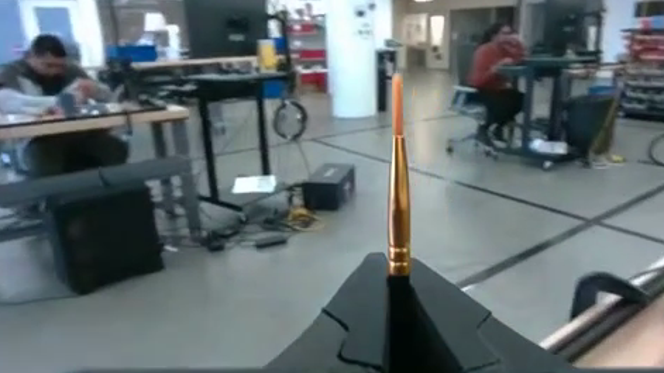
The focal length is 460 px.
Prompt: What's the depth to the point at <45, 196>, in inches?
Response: Maybe 88.5in.

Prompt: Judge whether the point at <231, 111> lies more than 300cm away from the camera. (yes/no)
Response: yes

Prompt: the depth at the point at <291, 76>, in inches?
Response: Depth: 119.8in.

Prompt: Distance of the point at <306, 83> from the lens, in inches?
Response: About 254.4in.

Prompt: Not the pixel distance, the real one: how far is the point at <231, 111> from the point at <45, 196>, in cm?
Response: They're about 320.3cm apart.

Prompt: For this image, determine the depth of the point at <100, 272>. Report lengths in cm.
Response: Estimated at 233.0cm.

